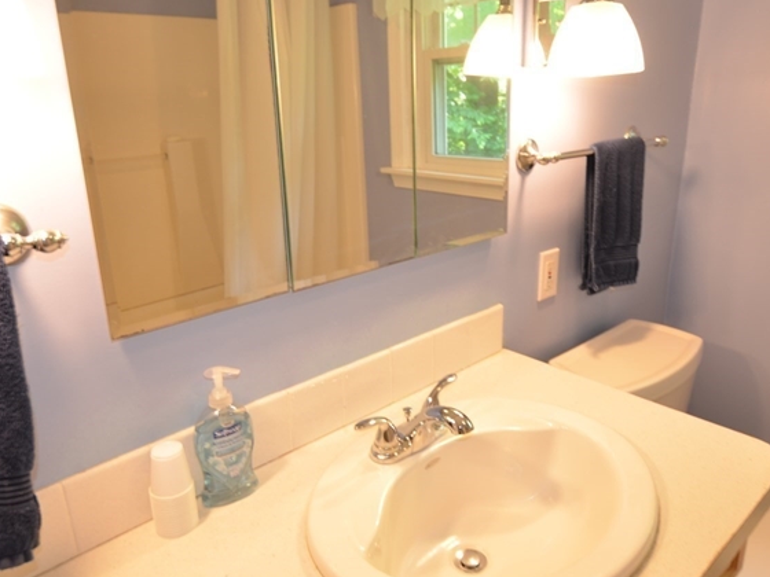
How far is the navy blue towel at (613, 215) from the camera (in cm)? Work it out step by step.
Endpoints: (616, 138), (609, 289)
Real size ≈ 36.1 cm
Apparent size = √((616 - 609)² + (289 - 138)²) = 151 px
Focal length ≈ 590 px
Distance from the camera = focal length × real size / apparent size = 590 × 36.1 / 151 = 141.1 cm
